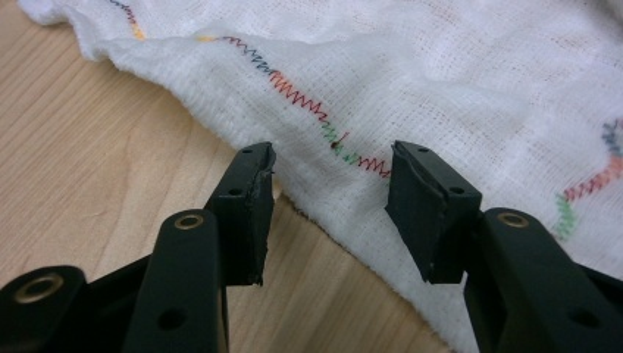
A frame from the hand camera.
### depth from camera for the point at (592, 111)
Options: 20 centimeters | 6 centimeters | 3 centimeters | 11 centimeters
11 centimeters

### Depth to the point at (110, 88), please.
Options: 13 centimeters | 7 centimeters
13 centimeters

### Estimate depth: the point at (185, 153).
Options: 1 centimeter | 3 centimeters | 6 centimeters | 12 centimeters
12 centimeters

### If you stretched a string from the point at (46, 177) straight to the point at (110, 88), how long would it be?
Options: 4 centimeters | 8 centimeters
4 centimeters

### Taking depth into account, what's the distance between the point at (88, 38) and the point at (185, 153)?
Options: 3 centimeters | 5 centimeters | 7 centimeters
7 centimeters

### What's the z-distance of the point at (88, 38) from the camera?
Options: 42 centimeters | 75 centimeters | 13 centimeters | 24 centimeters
13 centimeters

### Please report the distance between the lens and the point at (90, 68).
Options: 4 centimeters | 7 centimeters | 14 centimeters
14 centimeters

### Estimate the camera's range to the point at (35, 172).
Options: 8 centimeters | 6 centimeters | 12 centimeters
12 centimeters

